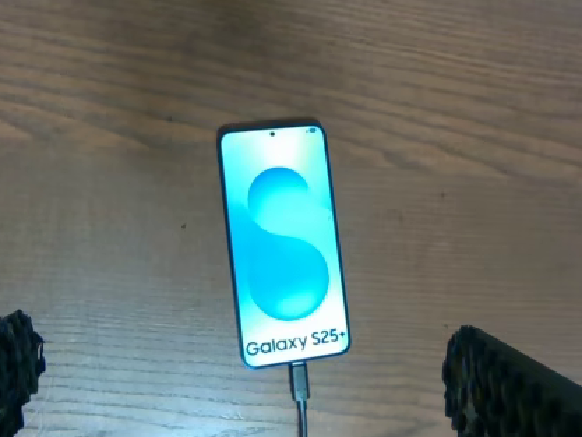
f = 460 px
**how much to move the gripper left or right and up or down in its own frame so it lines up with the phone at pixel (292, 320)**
Right 0.03 m, then down 0.14 m

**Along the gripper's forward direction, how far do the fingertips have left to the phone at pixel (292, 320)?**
0.16 m

